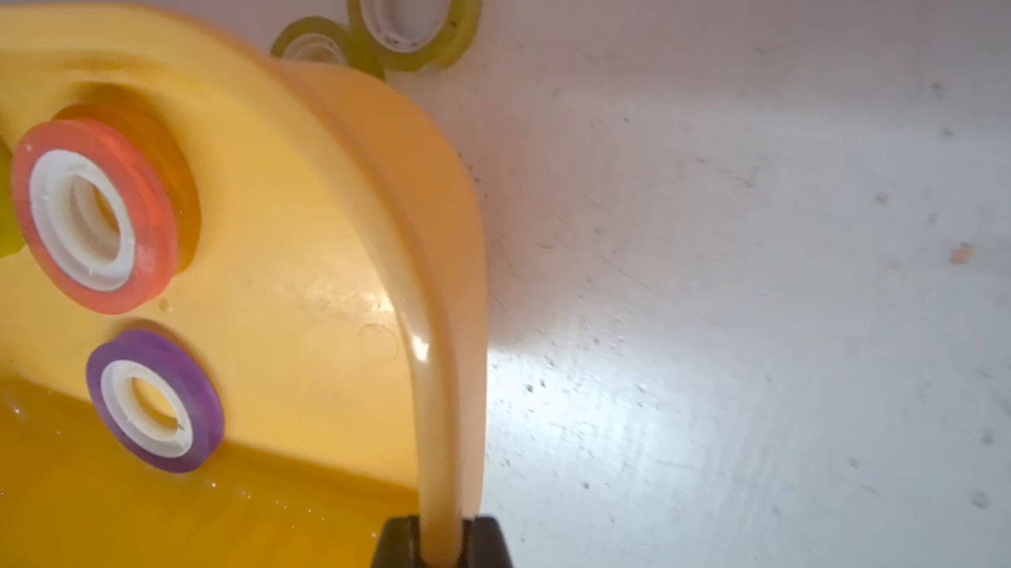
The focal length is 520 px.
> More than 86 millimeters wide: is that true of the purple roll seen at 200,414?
No.
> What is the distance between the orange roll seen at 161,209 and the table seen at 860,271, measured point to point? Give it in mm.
219 millimeters.
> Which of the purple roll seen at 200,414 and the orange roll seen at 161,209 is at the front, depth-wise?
The orange roll.
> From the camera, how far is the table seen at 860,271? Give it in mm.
168 millimeters.
